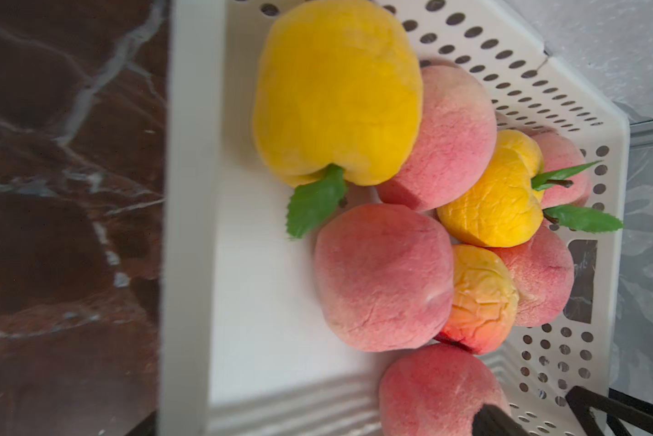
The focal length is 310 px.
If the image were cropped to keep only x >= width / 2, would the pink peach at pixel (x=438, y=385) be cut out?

no

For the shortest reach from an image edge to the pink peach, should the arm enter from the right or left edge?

right

